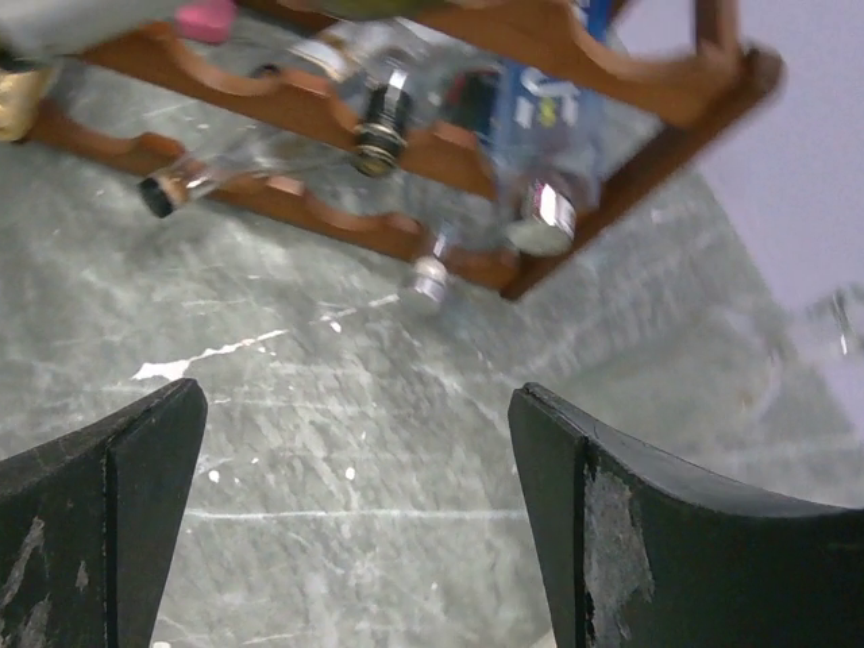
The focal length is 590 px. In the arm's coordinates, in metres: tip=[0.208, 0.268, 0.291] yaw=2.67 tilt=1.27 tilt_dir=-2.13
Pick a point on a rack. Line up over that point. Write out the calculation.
Rack: at (699, 88)
Going straight down, the gripper lands at: (258, 496)
Offset right in the image ~ 0.176 m
Offset up in the image ~ 0.175 m
Image right, in the arm's axes = (cos(yaw), sin(yaw)) = (cos(2.67), sin(2.67)) = (-0.891, 0.454)
Image up, in the arm's axes = (-sin(yaw), cos(yaw)) = (-0.454, -0.891)
Move = offset right * image right + offset up * image up = 0.176 * (-0.891, 0.454) + 0.175 * (-0.454, -0.891) = (-0.236, -0.076) m
New position = tip + move = (0.208, 0.268) + (-0.236, -0.076) = (-0.028, 0.192) m
Distance to move = sqrt((-0.236)**2 + (-0.076)**2) = 0.248 m
Already lined up (within 0.02 m)? 0.248 >= 0.02, so no
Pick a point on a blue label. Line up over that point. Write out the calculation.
Blue label: at (542, 101)
Going straight down, the gripper lands at: (258, 496)
Offset right in the image ~ 0.124 m
Offset up in the image ~ 0.201 m
Image right, in the arm's axes = (cos(yaw), sin(yaw)) = (cos(2.67), sin(2.67)) = (-0.891, 0.454)
Image up, in the arm's axes = (-sin(yaw), cos(yaw)) = (-0.454, -0.891)
Move = offset right * image right + offset up * image up = 0.124 * (-0.891, 0.454) + 0.201 * (-0.454, -0.891) = (-0.202, -0.123) m
New position = tip + move = (0.208, 0.268) + (-0.202, -0.123) = (0.006, 0.145) m
Distance to move = sqrt((-0.202)**2 + (-0.123)**2) = 0.237 m
Already lined up (within 0.02 m)? 0.237 >= 0.02, so no
